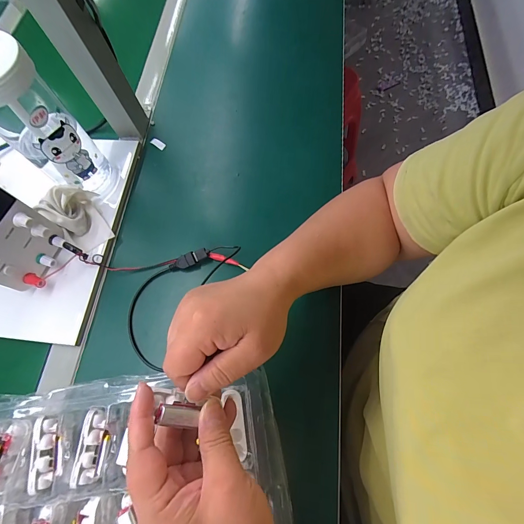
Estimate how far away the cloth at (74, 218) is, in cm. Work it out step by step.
Endpoints: (50, 189), (108, 240)
Physical size ≈ 10.1 cm
Apparent size = √((108 - 50)² + (240 - 189)²) = 77 px
Focal length ≈ 310 px
Depth = focal length · physical size / apparent size = 310 · 10.1 / 77 = 40.7 cm
